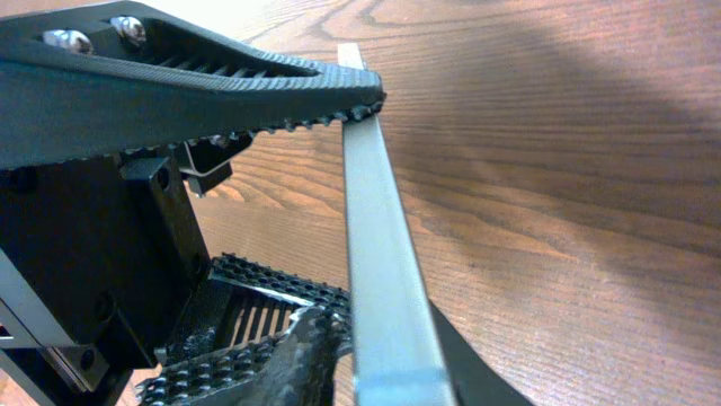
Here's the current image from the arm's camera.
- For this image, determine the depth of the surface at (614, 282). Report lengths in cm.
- 20.1 cm
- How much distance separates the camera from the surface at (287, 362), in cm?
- 6.9 cm
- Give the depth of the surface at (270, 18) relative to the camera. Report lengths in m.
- 0.583 m
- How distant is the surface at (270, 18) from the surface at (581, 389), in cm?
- 61.1 cm
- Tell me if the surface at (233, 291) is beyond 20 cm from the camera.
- No
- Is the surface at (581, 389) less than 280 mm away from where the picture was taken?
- Yes
